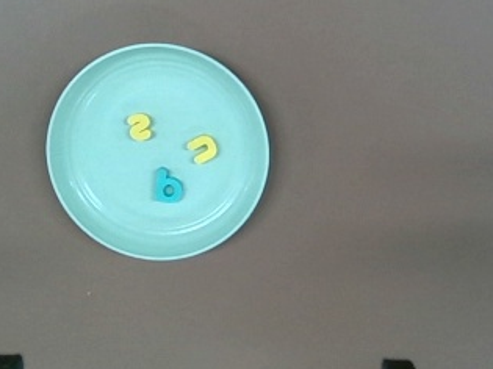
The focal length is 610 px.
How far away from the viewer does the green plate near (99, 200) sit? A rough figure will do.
Roughly 0.57 m.
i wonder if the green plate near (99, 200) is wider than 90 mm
Yes
